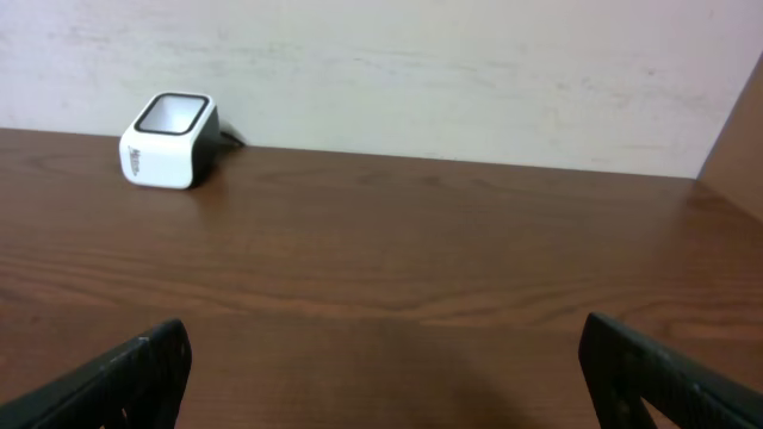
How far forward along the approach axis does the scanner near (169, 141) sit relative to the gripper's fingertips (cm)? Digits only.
36.1
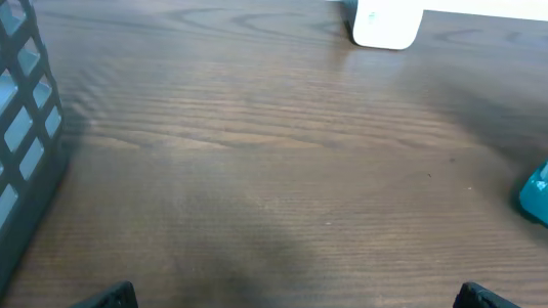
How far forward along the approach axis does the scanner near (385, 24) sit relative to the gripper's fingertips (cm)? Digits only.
40.2
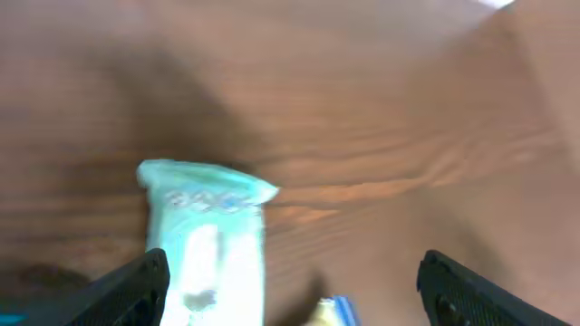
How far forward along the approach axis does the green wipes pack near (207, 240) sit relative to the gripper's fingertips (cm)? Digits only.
5.1
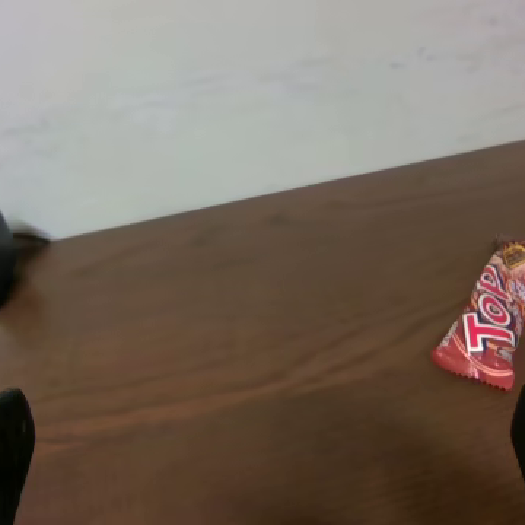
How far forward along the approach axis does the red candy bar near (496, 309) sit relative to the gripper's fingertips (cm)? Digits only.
21.0
